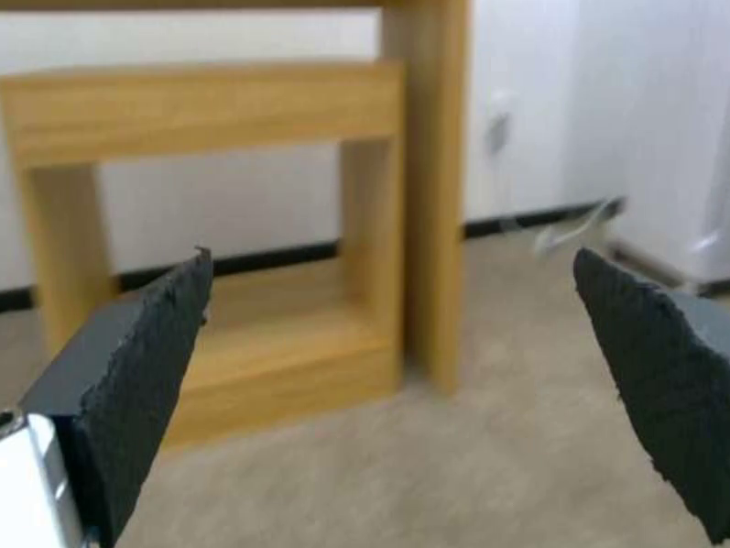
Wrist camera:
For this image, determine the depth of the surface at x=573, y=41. 1656 millimetres
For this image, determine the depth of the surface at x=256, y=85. 721 millimetres
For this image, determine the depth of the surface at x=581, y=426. 898 millimetres
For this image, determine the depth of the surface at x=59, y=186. 749 millimetres
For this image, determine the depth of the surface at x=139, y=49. 1228 millimetres
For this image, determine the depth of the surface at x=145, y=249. 1361 millimetres
